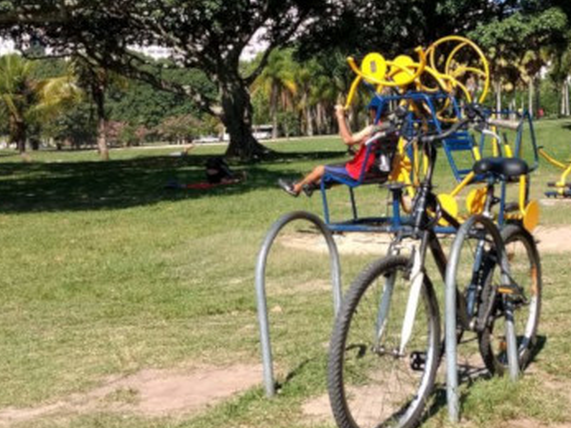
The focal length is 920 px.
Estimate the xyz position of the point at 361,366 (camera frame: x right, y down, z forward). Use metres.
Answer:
(0.32, 0.64, 3.90)

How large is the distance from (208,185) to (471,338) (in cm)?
1434

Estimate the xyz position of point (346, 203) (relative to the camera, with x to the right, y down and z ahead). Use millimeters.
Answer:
(977, -171, 14647)

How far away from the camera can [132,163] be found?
31175mm

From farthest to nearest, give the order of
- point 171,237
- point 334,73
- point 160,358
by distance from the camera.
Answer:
point 334,73, point 171,237, point 160,358

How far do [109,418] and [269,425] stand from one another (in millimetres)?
841

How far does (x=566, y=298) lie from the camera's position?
258 inches

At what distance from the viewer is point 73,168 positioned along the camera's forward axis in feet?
97.7

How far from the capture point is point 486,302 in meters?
4.37

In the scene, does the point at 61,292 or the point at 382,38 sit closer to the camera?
the point at 61,292

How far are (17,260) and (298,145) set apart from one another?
3352 centimetres

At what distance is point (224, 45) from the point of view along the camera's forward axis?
29.8 metres

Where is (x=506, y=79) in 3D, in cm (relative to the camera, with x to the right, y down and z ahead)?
(1096, -668, 4476)

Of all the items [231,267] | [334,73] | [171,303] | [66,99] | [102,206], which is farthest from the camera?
[66,99]

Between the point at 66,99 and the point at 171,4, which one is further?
the point at 66,99

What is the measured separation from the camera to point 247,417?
434cm

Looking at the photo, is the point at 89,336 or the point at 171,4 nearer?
the point at 89,336

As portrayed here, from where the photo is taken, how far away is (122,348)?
6017 mm

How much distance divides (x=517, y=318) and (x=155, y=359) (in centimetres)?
222

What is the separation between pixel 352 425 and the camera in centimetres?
362

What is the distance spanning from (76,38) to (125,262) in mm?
19557

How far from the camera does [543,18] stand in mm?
24333

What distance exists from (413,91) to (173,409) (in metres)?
3.08
